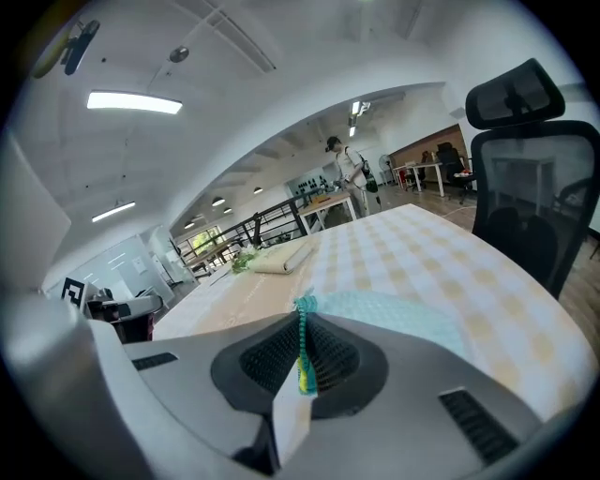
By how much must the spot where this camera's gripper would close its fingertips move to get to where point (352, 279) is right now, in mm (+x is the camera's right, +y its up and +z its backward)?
(110, -27, -185)

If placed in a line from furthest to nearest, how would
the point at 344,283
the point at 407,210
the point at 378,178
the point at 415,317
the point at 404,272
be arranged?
the point at 378,178
the point at 407,210
the point at 344,283
the point at 404,272
the point at 415,317

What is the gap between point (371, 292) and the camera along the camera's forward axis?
23.2 cm

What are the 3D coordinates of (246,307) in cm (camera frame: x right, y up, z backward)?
(-15.9, -17.8, -35.1)

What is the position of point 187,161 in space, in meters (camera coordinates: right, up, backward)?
(-2.835, 1.982, -2.592)

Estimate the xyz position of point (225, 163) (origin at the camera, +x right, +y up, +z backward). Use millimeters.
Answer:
(-1634, 1647, -2491)

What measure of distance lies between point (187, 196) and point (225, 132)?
199.0 centimetres

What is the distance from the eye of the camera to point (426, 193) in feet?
9.224

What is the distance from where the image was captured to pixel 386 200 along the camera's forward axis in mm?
3618

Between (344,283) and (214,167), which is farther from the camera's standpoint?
(214,167)

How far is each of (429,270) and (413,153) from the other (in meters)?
5.164

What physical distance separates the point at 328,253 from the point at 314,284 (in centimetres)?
14.7

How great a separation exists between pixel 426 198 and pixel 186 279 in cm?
777.4

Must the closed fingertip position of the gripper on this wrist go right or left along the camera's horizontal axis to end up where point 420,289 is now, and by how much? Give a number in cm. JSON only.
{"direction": "right", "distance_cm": 19.8}

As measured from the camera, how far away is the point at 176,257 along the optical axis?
398.5 centimetres

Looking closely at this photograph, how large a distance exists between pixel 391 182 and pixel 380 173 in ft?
1.840

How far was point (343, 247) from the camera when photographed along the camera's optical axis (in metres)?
0.453

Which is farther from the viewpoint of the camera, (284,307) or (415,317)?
(284,307)

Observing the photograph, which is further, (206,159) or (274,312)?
(206,159)

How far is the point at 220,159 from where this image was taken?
2.469 m

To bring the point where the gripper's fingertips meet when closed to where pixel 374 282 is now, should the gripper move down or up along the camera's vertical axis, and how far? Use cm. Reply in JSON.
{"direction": "down", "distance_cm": 2.5}

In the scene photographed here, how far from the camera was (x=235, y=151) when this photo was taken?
2354 mm

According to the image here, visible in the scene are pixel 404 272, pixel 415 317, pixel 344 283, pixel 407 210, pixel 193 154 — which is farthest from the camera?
pixel 193 154

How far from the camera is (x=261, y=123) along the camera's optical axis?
204.9 centimetres

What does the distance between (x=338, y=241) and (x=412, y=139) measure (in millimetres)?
4800

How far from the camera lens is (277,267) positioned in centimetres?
45.0

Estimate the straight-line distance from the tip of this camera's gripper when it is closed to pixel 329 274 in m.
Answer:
0.252
